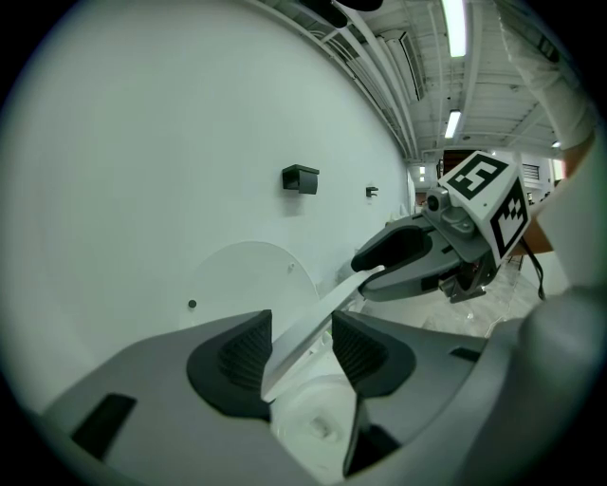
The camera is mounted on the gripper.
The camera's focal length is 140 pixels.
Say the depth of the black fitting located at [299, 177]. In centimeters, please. roughly 64cm
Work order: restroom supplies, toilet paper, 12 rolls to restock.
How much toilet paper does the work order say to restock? The work order says to restock 12 rolls.
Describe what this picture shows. A fisheye view shows a gray gripper with black pads holding a long white piece in a white-walled restroom, with a second gripper reaching in from the right.
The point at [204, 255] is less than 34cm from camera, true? no
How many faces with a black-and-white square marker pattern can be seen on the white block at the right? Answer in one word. Two
